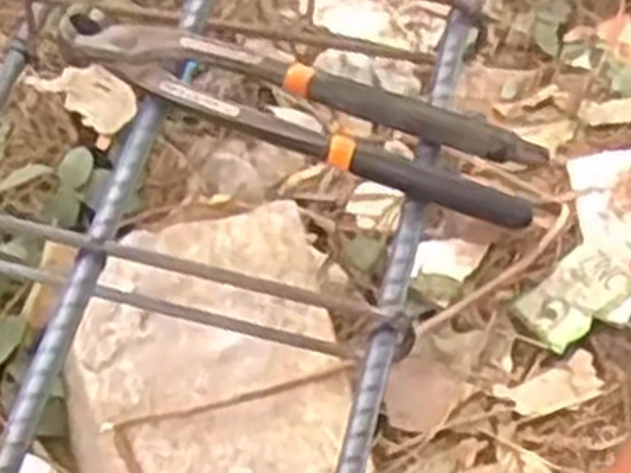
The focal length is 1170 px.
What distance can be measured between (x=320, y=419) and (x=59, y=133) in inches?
9.90

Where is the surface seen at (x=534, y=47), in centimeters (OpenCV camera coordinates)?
(14.5, -12.5, 76.8)

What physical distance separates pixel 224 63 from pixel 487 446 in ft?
0.85

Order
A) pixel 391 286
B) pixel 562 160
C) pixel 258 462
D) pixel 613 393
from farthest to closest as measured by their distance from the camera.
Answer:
pixel 562 160 > pixel 613 393 > pixel 258 462 > pixel 391 286

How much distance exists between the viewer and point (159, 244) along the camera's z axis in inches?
25.35

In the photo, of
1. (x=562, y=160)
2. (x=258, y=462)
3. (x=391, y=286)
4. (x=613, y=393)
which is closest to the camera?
(x=391, y=286)

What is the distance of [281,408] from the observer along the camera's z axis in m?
0.60

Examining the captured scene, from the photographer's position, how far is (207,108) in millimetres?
512

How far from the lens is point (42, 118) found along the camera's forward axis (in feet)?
2.35

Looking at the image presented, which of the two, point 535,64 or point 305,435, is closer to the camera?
point 305,435

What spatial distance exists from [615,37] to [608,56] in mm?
16

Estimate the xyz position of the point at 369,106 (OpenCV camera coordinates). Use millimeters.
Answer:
(24, -57, 514)

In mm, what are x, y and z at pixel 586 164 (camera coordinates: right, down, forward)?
(167, -45, 716)

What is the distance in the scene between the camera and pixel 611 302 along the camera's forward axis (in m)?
0.66

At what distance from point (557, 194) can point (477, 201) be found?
8.77 inches

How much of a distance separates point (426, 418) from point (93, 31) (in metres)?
0.27

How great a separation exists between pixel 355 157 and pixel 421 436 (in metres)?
0.19

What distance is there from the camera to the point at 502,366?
26.00 inches

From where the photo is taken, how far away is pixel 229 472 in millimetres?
585

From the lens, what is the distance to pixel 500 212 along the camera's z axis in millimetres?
501

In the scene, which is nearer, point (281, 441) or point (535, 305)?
point (281, 441)

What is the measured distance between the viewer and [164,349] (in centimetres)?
60.7
